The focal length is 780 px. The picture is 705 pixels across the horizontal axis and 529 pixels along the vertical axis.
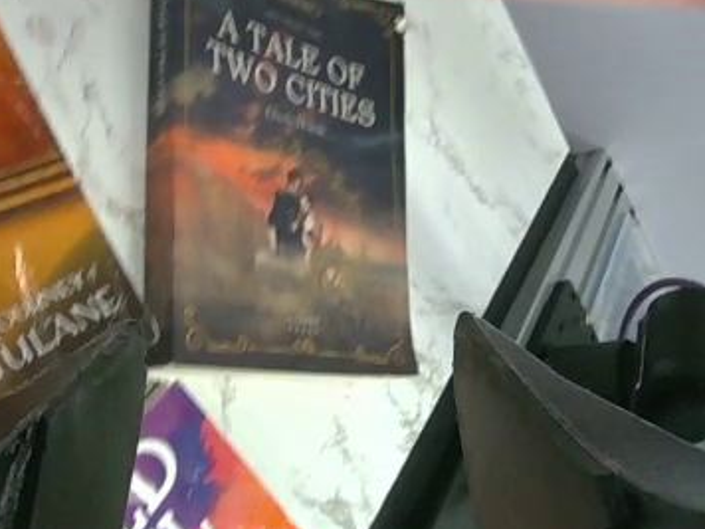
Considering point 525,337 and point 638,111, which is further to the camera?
point 638,111

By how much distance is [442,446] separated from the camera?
0.47m

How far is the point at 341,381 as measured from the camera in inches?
15.80

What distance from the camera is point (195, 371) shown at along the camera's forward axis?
1.078ft

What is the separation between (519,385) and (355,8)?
0.35 meters

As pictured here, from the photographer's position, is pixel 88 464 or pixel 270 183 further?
pixel 270 183

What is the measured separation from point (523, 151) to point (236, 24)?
13.15 inches

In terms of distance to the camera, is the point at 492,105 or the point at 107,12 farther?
the point at 492,105

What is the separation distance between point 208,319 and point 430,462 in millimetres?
202

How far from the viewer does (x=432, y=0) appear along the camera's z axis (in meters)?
0.56

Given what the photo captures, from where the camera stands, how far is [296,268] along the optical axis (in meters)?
0.36

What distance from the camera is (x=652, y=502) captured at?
0.224 feet

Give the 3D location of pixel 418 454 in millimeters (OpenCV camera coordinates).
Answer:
(37, 108, 449)

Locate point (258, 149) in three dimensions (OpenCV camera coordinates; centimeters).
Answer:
(-4.3, -5.3, 35.4)

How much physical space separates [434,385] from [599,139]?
16.01 inches

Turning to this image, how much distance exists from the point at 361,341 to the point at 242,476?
0.10m

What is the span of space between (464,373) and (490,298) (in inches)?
15.95

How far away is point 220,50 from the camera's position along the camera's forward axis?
0.35 m

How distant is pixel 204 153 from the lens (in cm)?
32.9

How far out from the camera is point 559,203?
67.8 cm

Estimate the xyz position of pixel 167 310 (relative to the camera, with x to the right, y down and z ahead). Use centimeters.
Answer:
(-7.3, 1.8, 30.3)

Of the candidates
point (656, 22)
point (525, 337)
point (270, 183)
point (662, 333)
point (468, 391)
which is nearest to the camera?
point (468, 391)

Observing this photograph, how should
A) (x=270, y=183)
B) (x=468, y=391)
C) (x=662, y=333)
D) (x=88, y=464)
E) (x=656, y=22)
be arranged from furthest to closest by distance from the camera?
(x=656, y=22)
(x=662, y=333)
(x=270, y=183)
(x=468, y=391)
(x=88, y=464)
